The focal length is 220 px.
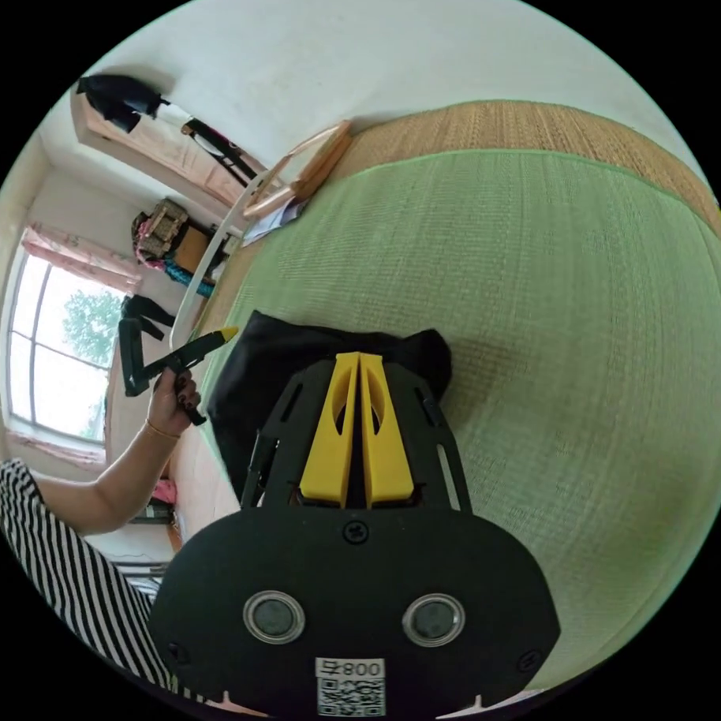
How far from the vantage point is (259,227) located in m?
0.619

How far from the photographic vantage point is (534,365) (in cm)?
17.3

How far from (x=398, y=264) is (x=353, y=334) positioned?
0.387ft

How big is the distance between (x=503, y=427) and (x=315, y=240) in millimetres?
464

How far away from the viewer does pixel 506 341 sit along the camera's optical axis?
194 mm

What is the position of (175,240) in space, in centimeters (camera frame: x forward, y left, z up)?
(145.6, 171.2, 111.3)

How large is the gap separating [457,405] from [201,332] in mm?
860

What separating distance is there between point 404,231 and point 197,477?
2615 mm

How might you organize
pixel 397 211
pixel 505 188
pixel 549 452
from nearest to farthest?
pixel 549 452 → pixel 505 188 → pixel 397 211

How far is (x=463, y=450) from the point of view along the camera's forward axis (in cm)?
19.3

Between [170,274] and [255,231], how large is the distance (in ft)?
6.944

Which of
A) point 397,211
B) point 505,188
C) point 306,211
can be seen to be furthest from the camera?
point 306,211

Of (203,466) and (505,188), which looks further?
(203,466)

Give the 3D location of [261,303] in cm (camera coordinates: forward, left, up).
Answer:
(48.7, 23.4, 13.5)

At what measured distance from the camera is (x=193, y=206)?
4.294ft

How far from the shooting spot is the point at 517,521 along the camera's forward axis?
142mm

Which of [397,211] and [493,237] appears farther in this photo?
[397,211]

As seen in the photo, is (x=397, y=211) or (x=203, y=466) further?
(x=203, y=466)

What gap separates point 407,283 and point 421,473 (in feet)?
0.842

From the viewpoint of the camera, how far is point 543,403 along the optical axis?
0.160 m

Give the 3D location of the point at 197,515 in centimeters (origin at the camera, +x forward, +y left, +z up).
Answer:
(160.9, 170.7, -162.0)

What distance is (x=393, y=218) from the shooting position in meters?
0.321

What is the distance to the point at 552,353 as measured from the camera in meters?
0.164
